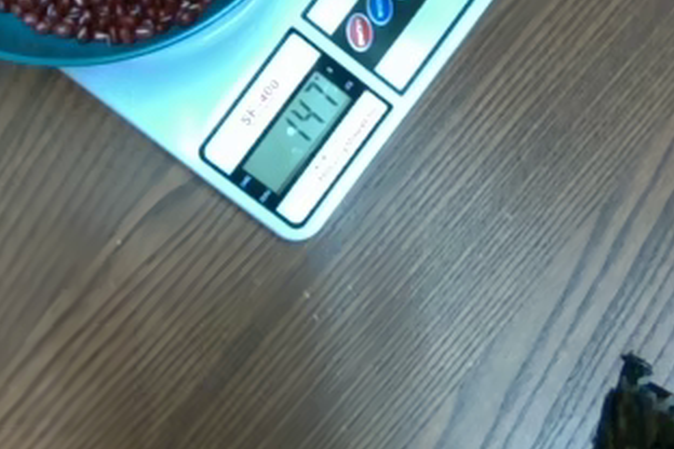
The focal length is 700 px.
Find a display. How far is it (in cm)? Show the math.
Pixel: (294, 139)
Edges: (260, 182), (332, 85)
Apparent size = sqrt((332 - 260)^2 + (182 - 85)^2) = 121 px
Actual size ≈ 5.2 cm
Distance from the camera = focal length * actual size / apparent size = 700 * 5.2 / 121 = 30.1 cm
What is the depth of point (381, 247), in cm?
31.6
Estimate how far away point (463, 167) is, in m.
0.318
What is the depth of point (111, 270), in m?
0.314
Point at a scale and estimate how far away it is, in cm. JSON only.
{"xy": [275, 102], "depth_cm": 29.9}
